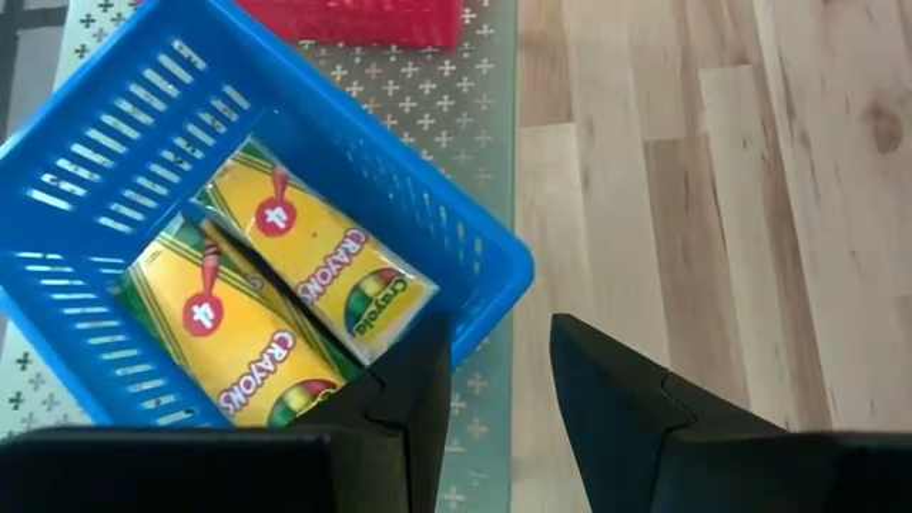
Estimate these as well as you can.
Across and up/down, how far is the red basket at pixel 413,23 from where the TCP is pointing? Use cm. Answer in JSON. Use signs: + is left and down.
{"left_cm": 4.3, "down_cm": -10.2}
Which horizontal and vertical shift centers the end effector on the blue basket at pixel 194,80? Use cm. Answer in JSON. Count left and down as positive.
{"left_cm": 16.4, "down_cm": -6.3}
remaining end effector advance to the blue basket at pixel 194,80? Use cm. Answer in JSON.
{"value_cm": 18.7}
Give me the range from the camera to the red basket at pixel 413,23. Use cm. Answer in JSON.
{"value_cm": 32.6}
